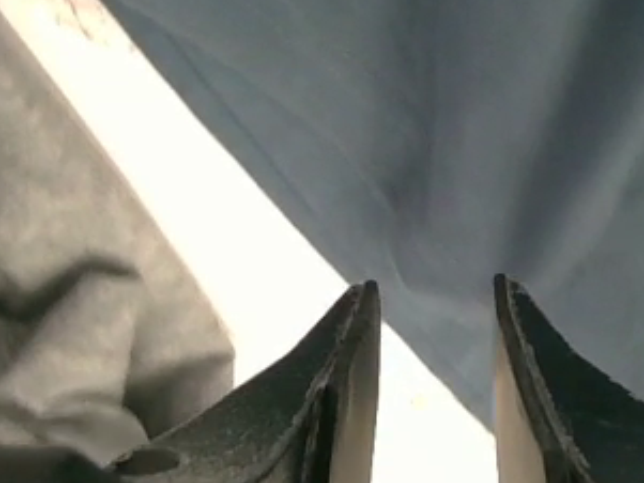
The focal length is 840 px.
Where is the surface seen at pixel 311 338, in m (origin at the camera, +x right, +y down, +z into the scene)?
(-0.001, 0.013, 0.117)

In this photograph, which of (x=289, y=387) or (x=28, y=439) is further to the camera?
(x=28, y=439)

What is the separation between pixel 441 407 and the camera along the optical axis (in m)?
0.279

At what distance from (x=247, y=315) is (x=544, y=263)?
0.288 ft

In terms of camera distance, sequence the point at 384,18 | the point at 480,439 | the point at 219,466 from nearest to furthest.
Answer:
the point at 219,466, the point at 384,18, the point at 480,439

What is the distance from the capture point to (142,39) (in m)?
0.197

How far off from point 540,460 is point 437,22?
13.2 centimetres

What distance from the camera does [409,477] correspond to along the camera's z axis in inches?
11.94

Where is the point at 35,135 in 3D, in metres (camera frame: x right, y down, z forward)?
(-0.065, -0.025, 0.202)

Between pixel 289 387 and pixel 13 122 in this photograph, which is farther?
pixel 13 122

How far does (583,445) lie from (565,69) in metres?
0.137

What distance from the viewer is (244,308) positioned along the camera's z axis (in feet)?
0.821

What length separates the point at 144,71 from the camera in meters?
0.202

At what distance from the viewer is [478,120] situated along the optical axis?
8.07 inches

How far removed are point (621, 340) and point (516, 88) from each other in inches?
4.01

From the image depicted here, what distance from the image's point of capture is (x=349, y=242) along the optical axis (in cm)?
23.4

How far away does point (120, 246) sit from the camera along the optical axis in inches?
8.92

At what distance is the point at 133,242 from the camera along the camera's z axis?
0.227 meters

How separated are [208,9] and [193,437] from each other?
0.425 ft

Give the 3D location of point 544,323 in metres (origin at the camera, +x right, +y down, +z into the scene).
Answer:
(0.033, 0.012, 0.121)

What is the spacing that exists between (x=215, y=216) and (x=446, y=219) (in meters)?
0.062

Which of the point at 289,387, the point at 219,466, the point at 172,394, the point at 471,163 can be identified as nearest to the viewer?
the point at 219,466

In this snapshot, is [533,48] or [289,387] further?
[533,48]
